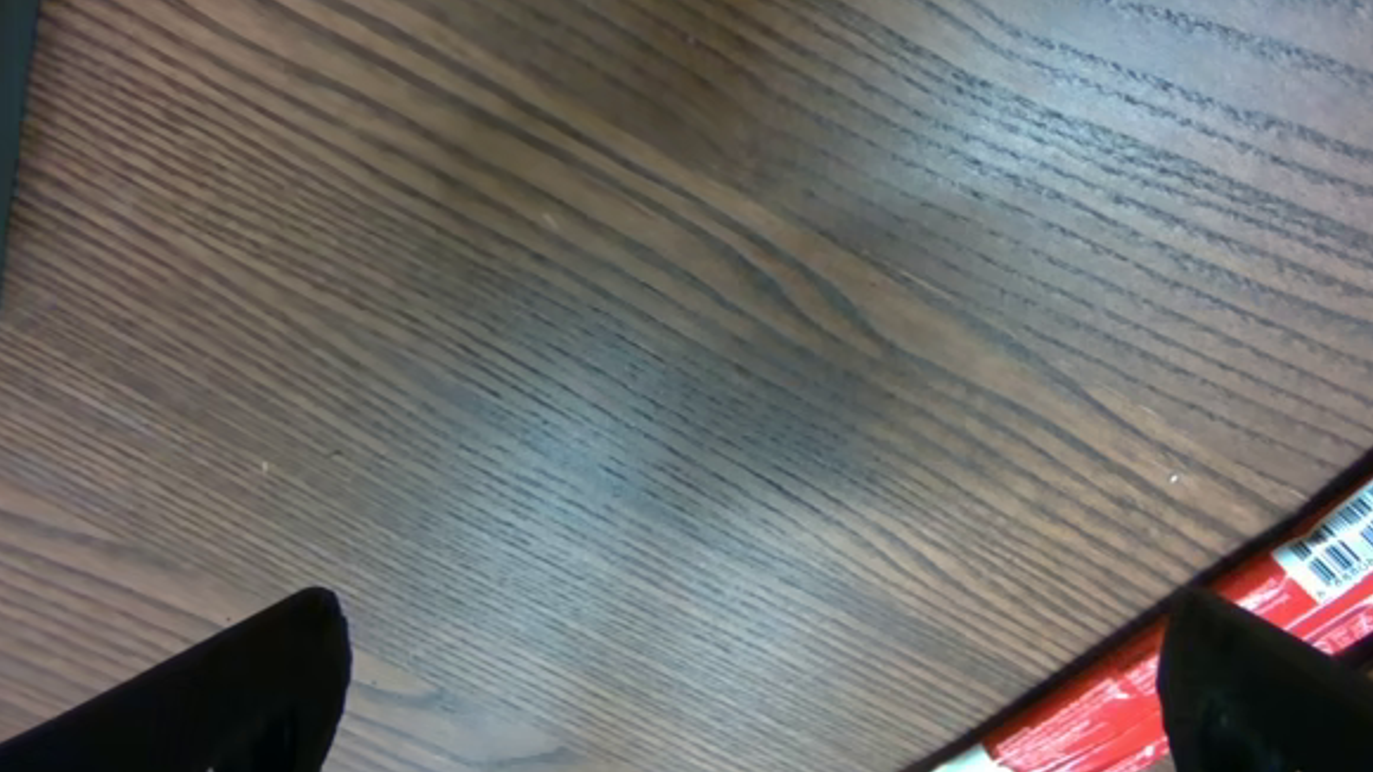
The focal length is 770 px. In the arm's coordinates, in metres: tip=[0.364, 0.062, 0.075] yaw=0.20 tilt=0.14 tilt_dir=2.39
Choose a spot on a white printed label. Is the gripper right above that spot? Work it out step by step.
White printed label: at (1362, 536)
Spot straight below the gripper: (767, 387)
Gap right in the picture ≈ 0.129 m
Gap up in the picture ≈ -0.026 m
Picture right, in the arm's axes = (cos(yaw), sin(yaw)) = (cos(0.20), sin(0.20)) = (0.980, 0.199)
Picture up, in the arm's axes = (-sin(yaw), cos(yaw)) = (-0.199, 0.980)
Move = gap right · picture right + gap up · picture up = 0.129 · (0.980, 0.199) + (-0.026) · (-0.199, 0.980) = (0.132, 0.000) m
Goal = tip + move = (0.364, 0.062) + (0.132, 0.000) = (0.496, 0.062) m
Distance to move = √(0.132² + 0.000²) = 0.132 m
Lined up (within 0.02 m)? 0.132 ≥ 0.02, so no
